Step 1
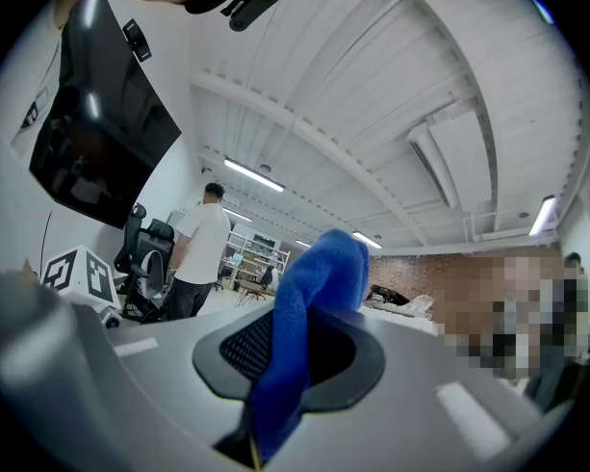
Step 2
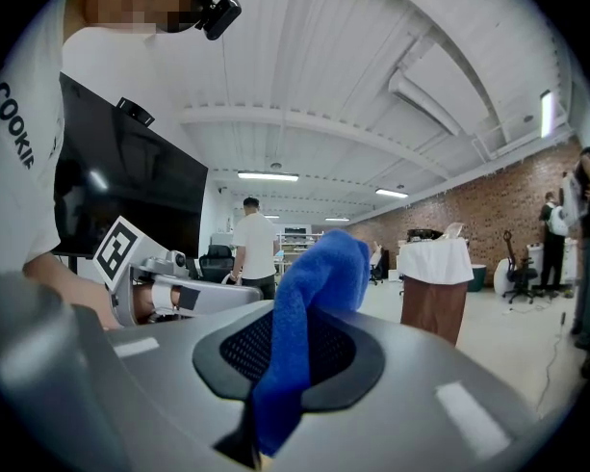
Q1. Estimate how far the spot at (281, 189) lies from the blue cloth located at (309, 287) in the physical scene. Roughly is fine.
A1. 4.3 m

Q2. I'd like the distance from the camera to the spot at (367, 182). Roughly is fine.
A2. 3.7 m

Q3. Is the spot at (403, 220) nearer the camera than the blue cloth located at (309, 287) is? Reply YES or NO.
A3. NO

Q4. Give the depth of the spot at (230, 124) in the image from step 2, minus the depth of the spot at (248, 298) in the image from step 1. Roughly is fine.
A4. -1.9 m

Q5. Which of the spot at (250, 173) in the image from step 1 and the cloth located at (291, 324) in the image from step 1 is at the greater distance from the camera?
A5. the spot at (250, 173) in the image from step 1

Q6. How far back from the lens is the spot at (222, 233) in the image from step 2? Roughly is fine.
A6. 3.2 m

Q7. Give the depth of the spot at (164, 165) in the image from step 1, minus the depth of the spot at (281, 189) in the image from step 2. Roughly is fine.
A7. -2.5 m

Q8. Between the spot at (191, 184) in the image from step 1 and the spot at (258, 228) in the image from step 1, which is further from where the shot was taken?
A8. the spot at (258, 228) in the image from step 1

